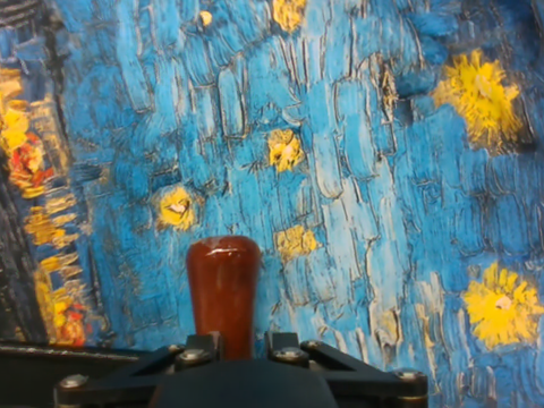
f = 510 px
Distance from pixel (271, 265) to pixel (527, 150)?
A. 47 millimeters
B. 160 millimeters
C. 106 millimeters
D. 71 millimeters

B. 160 millimeters

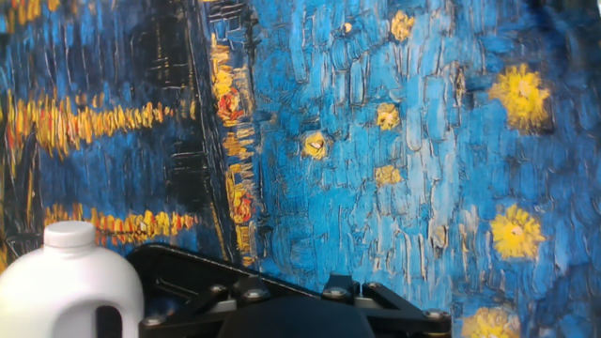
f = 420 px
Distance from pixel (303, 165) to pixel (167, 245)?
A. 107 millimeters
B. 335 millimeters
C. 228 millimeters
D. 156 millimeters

D. 156 millimeters

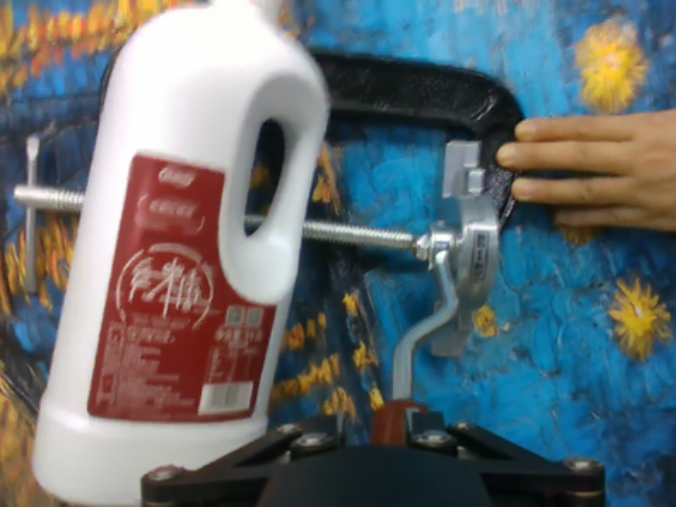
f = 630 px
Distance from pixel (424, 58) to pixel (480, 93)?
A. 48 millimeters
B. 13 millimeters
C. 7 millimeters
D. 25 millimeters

A. 48 millimeters

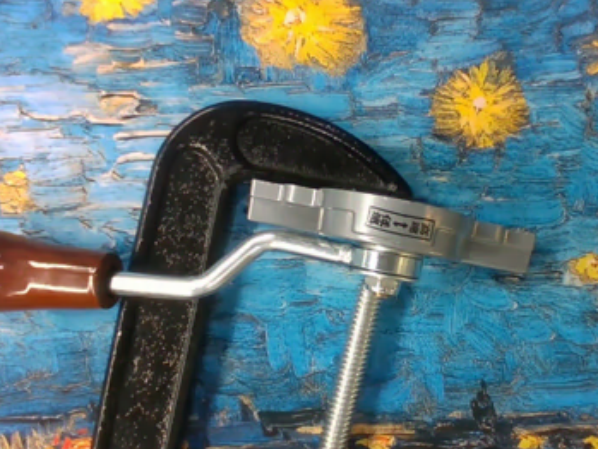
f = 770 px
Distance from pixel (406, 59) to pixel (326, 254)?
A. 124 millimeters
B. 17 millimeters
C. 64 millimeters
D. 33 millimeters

A. 124 millimeters

